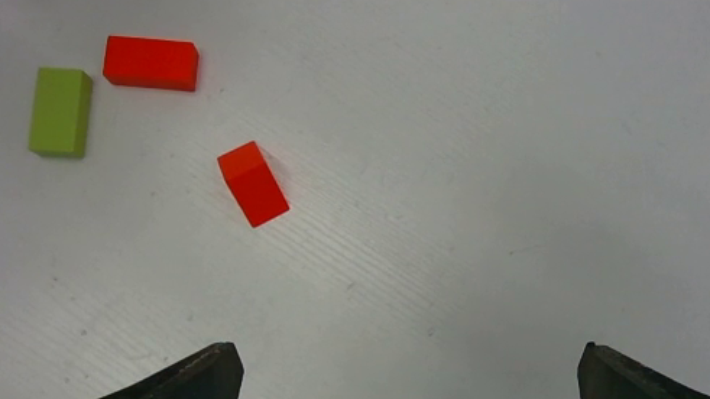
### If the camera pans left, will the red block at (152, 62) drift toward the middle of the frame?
Yes

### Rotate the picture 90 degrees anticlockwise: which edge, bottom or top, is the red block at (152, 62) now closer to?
Bottom

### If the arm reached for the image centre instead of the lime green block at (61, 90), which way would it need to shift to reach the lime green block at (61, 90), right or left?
Left

